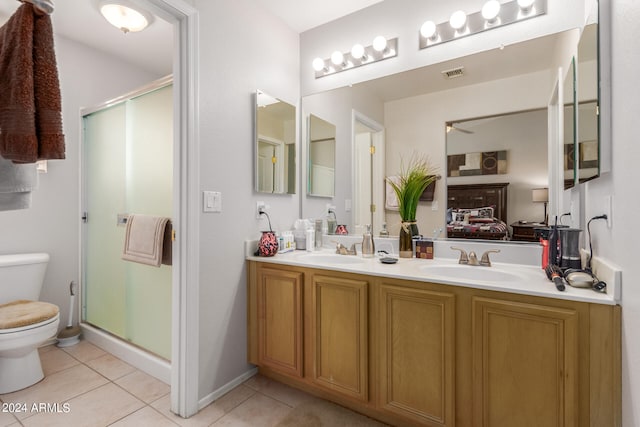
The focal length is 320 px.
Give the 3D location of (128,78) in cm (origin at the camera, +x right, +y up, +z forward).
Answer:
(-179, 126, 297)

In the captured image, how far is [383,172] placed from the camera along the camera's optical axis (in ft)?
6.97

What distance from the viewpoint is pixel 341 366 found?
5.30 ft

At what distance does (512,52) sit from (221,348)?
230 centimetres

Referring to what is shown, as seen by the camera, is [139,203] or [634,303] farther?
[139,203]

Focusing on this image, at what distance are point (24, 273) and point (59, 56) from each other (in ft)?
5.63

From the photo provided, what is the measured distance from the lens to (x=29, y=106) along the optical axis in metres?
0.91

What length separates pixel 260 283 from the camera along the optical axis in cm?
194

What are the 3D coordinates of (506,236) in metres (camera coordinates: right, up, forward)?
(1.00, -0.12, 1.70)

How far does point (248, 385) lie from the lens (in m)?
1.95

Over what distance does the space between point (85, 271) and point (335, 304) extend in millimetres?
2279

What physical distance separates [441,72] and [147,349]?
8.55 ft

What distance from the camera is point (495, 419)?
1.22 m

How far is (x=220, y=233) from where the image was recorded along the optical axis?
1820 millimetres

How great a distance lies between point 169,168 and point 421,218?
1.62m

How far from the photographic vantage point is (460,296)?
4.24 feet

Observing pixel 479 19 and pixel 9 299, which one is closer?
pixel 479 19

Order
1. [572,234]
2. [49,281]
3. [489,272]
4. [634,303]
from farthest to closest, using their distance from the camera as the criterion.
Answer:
[49,281]
[489,272]
[572,234]
[634,303]

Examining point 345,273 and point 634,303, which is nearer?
point 634,303

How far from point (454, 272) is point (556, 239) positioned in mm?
460

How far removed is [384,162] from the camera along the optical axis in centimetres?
212

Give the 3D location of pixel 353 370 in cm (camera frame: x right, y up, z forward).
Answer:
(17, -78, 158)

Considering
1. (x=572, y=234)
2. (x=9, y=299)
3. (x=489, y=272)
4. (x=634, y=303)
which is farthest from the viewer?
(x=9, y=299)
